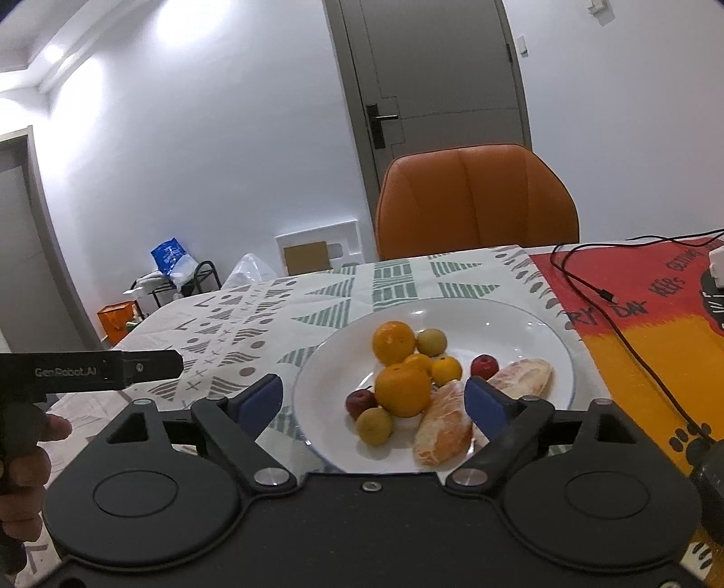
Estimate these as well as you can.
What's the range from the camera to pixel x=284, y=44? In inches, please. Its depth is about 53.2 inches.
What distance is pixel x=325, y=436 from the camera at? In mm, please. The camera is 215 millimetres from pixel x=325, y=436.
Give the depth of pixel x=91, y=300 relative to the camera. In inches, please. It's about 84.9 inches away.
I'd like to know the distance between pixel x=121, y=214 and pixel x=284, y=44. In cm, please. I get 155.3 centimetres.
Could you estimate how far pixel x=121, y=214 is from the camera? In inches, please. It's about 71.6 inches away.
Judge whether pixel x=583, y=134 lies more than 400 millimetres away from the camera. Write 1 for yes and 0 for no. 1
